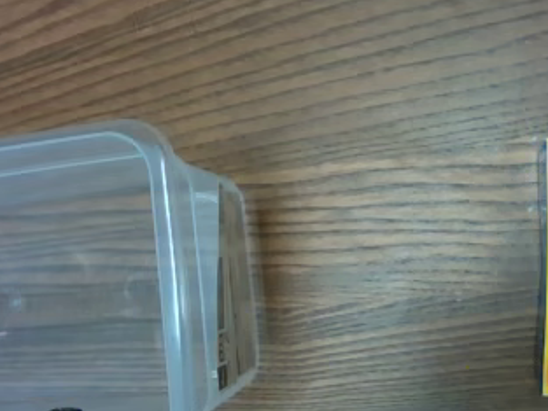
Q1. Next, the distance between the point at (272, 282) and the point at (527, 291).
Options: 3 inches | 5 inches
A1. 5 inches

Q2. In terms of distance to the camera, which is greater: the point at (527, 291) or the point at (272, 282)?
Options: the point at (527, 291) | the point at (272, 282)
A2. the point at (272, 282)

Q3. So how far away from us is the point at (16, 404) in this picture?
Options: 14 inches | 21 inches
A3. 14 inches

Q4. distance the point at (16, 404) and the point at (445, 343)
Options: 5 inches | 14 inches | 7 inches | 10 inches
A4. 10 inches

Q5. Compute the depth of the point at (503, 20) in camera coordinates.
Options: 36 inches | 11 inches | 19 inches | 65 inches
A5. 11 inches

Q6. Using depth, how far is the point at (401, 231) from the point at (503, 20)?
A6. 5 inches

